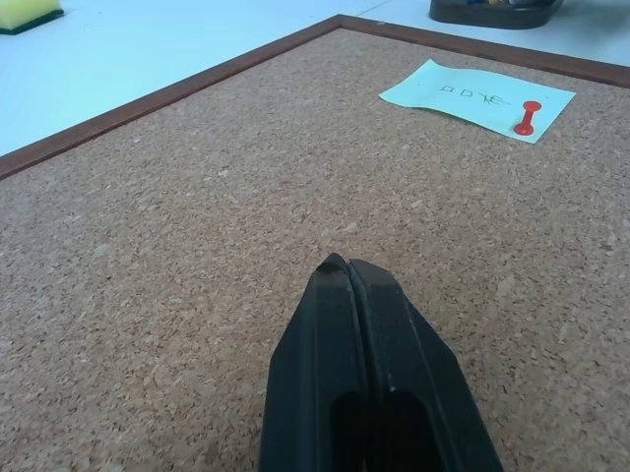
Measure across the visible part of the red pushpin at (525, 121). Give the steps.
Actual size ~ 1.5 cm
Opposite edges: (521, 135), (533, 100)
Apparent size = sqrt((533 - 521)**2 + (135 - 100)**2) = 37 px
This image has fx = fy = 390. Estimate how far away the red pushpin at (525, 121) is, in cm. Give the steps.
Distance from the camera = focal length * actual size / apparent size = 390 * 1.5 / 37 = 15.8 cm
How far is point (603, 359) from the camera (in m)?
0.091
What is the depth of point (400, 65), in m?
0.220
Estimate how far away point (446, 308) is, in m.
0.104
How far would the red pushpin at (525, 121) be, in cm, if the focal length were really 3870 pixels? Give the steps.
Distance from the camera = focal length * actual size / apparent size = 3870 * 1.5 / 37 = 156.9 cm
